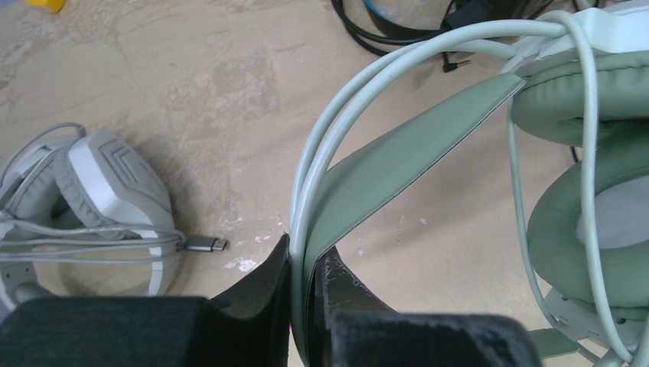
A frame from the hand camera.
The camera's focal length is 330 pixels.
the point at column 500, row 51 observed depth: 14 centimetres
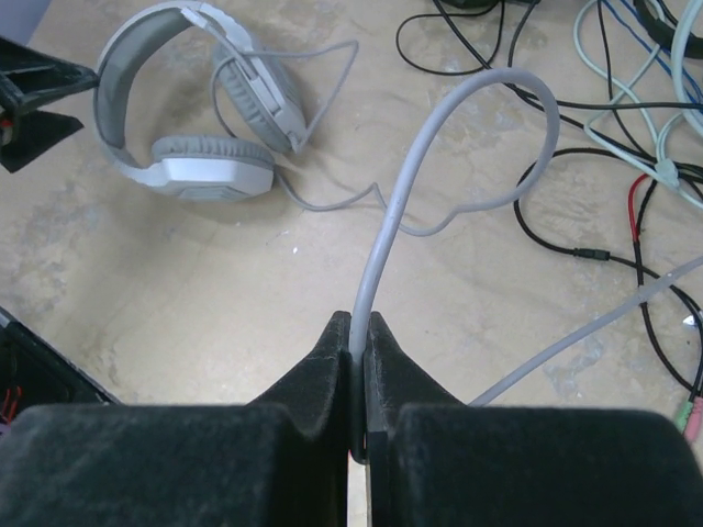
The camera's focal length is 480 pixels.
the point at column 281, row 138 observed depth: 46 centimetres
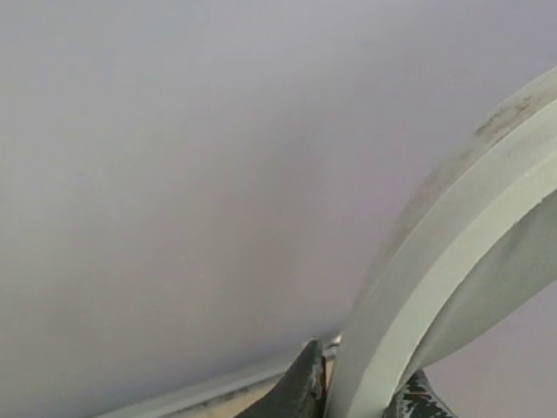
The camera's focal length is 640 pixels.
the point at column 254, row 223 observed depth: 48 centimetres
